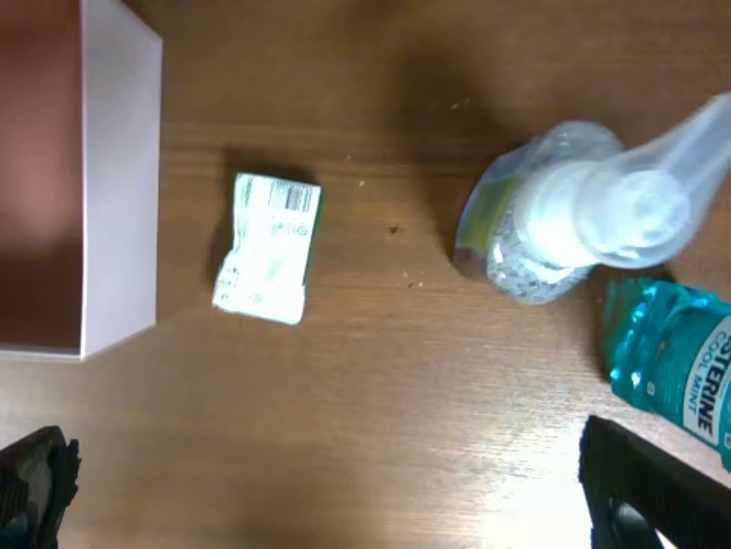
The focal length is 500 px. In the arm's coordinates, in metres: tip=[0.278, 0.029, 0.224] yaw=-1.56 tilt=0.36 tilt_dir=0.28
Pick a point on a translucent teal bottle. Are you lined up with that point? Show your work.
Translucent teal bottle: at (698, 349)
Spot straight below the gripper: (343, 296)
Gap right in the image ≈ 0.177 m
Gap up in the image ≈ -0.014 m
Image right, in the arm's axes = (cos(yaw), sin(yaw)) = (cos(-1.56), sin(-1.56)) = (0.011, -1.000)
Image up, in the arm's axes = (-sin(yaw), cos(yaw)) = (1.000, 0.011)
Move = gap right × image right + gap up × image up = 0.177 × (0.011, -1.000) + (-0.014) × (1.000, 0.011) = (-0.012, -0.177) m
Target = tip + move = (0.278, 0.029) + (-0.012, -0.177) = (0.266, -0.148) m
Distance to move = √((-0.012)² + (-0.177)²) = 0.177 m
Lined up (within 0.02 m)? 0.177 ≥ 0.02, so no
